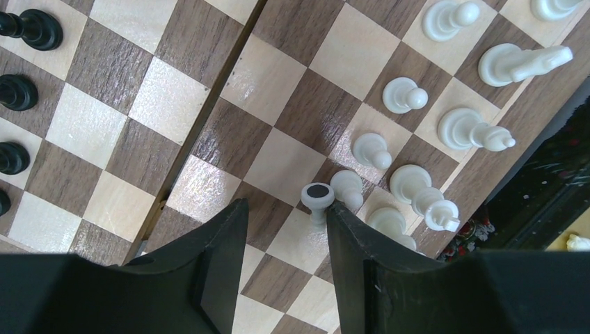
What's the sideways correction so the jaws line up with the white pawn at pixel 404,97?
5.1 centimeters right
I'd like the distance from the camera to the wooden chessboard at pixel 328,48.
13.1 centimeters
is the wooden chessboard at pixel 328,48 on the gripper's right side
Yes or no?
yes
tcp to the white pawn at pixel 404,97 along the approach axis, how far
2.3 centimeters
